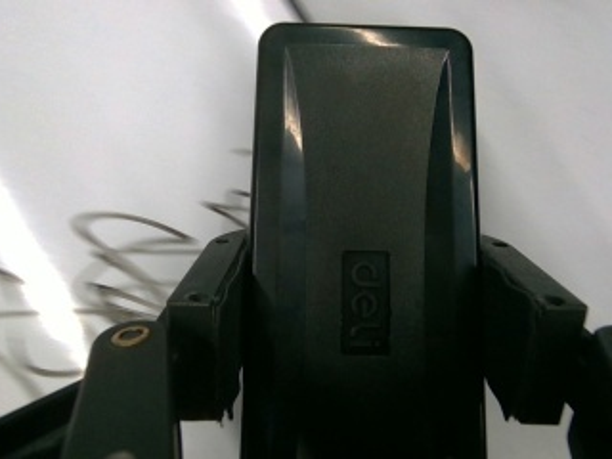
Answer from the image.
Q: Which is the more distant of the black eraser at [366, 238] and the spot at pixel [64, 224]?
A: The spot at pixel [64, 224].
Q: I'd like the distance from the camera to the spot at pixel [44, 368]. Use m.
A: 0.104 m.
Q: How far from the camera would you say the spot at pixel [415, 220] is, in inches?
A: 3.0 in.
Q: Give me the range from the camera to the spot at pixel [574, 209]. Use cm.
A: 13.3 cm.
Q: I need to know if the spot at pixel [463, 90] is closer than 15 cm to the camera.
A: Yes.
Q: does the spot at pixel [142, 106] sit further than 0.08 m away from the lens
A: Yes.
